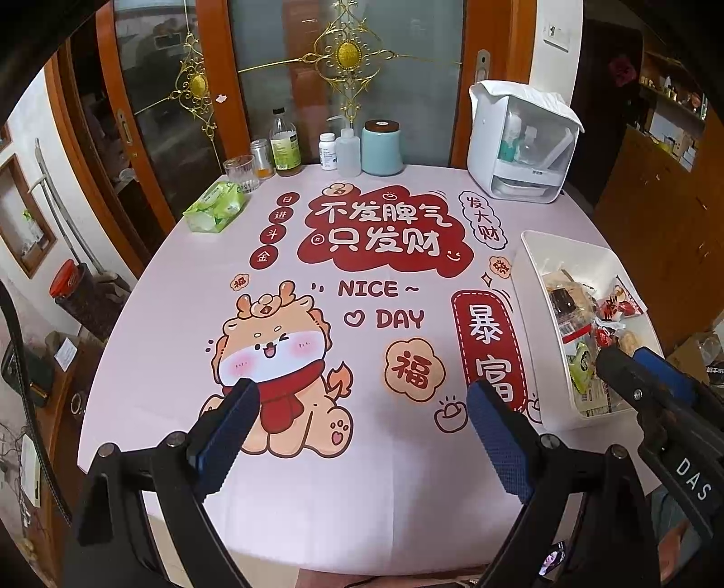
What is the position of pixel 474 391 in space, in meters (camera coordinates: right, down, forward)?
(0.048, 0.035, 0.105)

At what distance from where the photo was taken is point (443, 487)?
0.860ft

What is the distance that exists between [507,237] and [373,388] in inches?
16.85

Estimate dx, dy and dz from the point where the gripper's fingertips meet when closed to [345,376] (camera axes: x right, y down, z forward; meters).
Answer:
(-0.019, 0.056, 0.223)

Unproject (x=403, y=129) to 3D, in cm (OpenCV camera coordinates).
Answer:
(12.5, -51.1, 67.6)

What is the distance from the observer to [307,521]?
0.242 metres

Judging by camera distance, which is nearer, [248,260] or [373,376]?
[373,376]

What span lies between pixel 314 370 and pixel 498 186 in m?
0.600

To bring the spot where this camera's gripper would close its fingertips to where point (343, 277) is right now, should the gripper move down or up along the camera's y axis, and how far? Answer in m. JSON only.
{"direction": "up", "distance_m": 0.083}

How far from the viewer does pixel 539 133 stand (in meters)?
0.466

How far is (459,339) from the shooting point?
15.03 inches

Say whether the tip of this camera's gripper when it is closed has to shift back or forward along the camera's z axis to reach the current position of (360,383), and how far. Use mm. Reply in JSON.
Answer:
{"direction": "forward", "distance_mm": 217}

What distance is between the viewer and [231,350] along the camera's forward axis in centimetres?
37.9

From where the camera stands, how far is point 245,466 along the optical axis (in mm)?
279

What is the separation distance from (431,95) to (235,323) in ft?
2.424

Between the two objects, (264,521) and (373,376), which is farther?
(373,376)

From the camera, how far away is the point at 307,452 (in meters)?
0.295

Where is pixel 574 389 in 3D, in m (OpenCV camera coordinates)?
(0.294, 0.113, 0.286)

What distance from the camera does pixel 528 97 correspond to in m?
0.398

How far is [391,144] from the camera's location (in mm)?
604

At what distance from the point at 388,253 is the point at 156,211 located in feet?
3.371

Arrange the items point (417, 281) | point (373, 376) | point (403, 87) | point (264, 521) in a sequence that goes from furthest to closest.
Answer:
point (403, 87) > point (417, 281) > point (373, 376) > point (264, 521)

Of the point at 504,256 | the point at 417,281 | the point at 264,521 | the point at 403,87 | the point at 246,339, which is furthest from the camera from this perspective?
the point at 403,87

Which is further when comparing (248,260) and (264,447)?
(248,260)

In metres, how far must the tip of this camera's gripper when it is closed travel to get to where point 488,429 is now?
0.065

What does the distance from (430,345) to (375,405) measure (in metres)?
0.114

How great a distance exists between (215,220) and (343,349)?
416 mm
